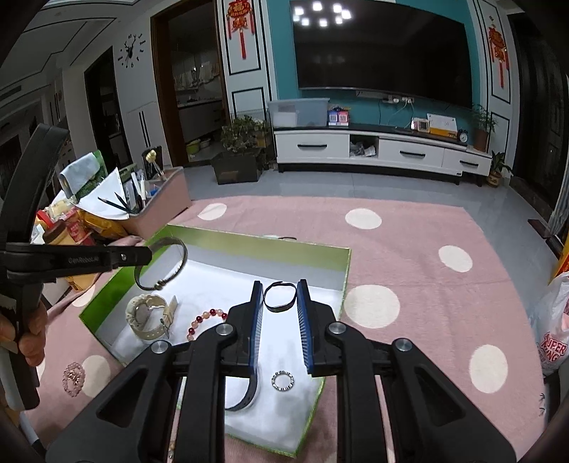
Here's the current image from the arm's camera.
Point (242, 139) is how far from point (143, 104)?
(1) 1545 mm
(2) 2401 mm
(1)

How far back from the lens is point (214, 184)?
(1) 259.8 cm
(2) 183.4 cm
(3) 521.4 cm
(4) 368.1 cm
(2)

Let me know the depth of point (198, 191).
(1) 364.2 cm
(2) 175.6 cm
(2)

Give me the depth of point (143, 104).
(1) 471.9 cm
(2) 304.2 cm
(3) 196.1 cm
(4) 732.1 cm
(3)

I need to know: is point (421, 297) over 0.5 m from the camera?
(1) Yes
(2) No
(2)

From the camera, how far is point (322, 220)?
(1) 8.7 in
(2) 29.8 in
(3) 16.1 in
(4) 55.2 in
(3)

